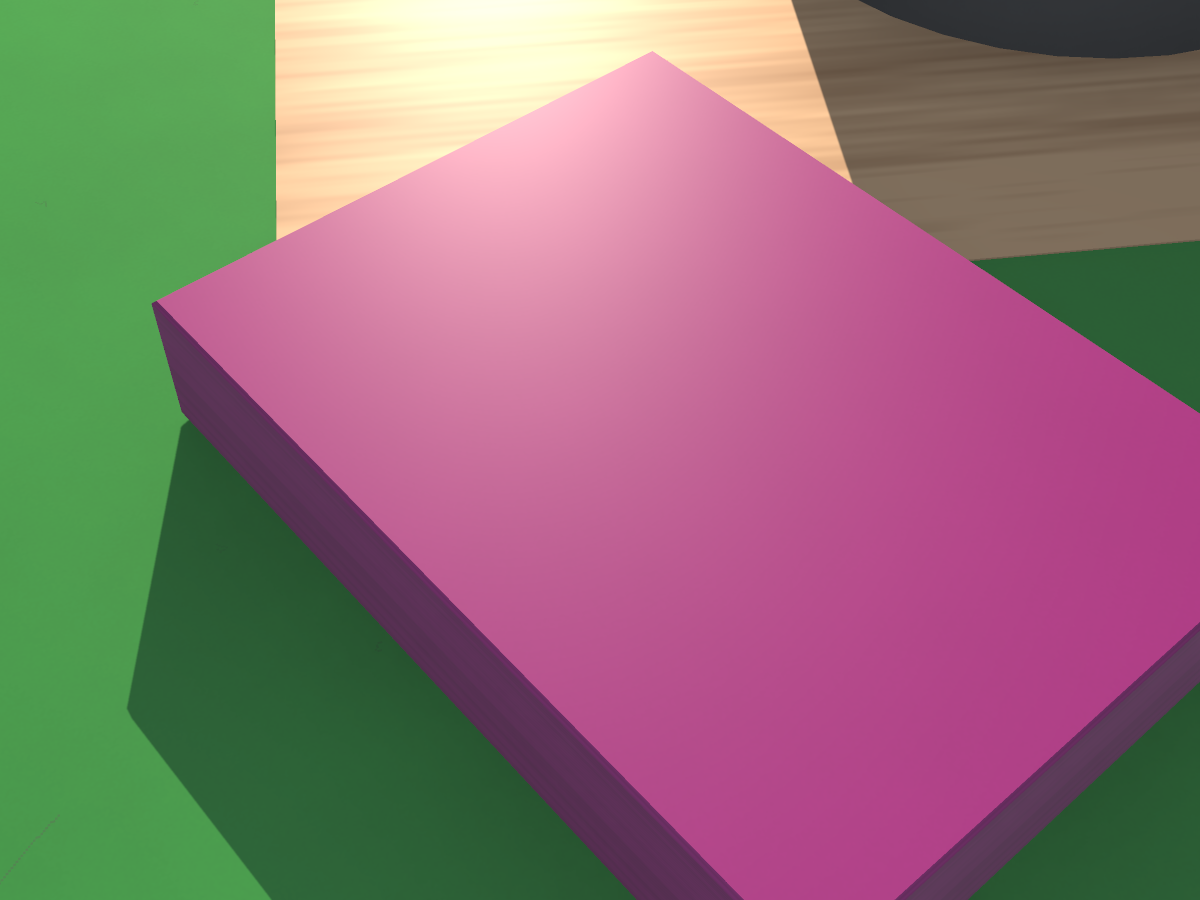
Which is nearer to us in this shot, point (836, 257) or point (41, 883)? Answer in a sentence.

Point (41, 883) is the nearer one.

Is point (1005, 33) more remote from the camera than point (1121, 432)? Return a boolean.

true

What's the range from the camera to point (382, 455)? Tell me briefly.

26.0cm or so.

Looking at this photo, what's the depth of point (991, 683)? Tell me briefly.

Depth: 23.2cm.

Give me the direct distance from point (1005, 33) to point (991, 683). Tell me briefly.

~21.5cm

